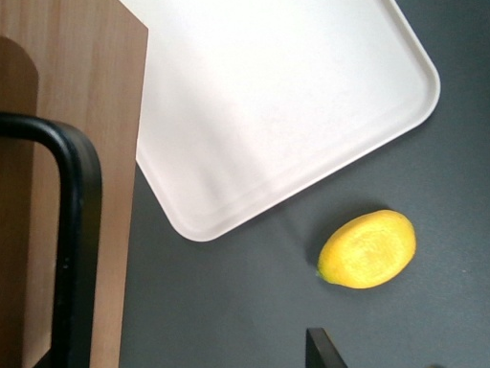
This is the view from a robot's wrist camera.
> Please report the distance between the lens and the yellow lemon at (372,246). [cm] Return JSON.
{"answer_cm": 29.7}
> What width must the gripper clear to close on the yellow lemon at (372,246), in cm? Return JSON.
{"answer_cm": 5.7}
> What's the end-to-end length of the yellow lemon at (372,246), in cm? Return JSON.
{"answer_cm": 8.1}
